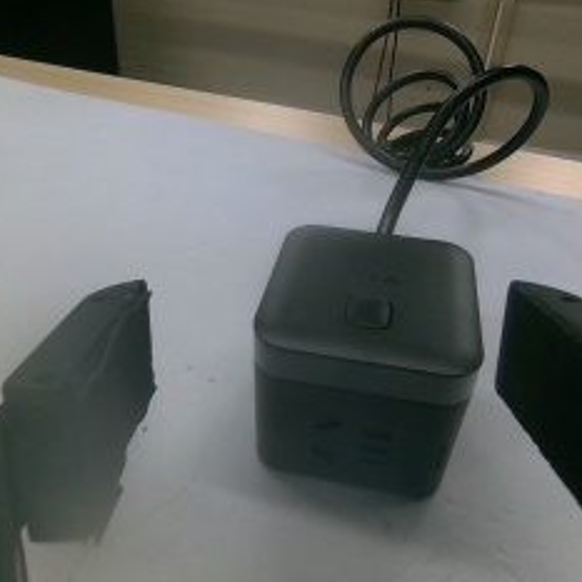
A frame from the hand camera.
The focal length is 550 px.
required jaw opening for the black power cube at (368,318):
54mm.
